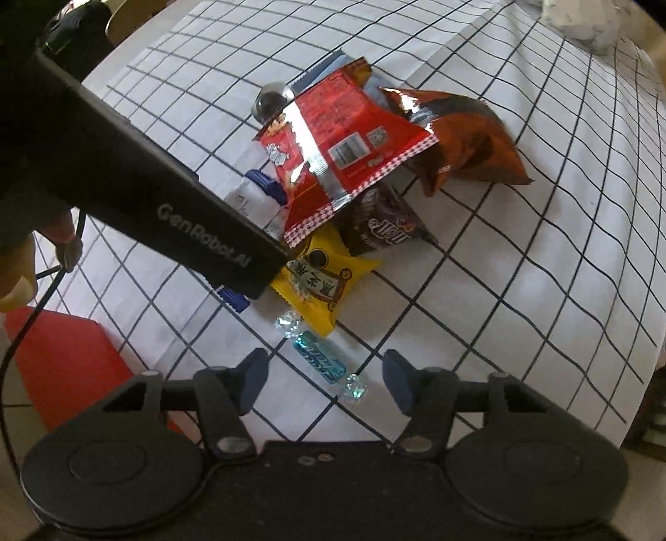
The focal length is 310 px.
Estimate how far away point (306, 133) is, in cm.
16.8
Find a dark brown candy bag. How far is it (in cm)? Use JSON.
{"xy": [475, 149], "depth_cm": 15.4}
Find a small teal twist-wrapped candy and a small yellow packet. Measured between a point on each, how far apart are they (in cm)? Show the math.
Small teal twist-wrapped candy: at (313, 348), depth ≈ 17.5 cm
Small yellow packet: at (315, 280), depth ≈ 17.0 cm
Gap in the image plane ≈ 3.9 cm
Depth gap = 17.5 - 17.0 = 0.5 cm
Distance = sqrt(gap in the image plane^2 + depth gap^2) = sqrt(3.9^2 + 0.5^2) = 3.9 cm
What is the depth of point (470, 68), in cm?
21.7
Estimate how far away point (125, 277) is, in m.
0.206
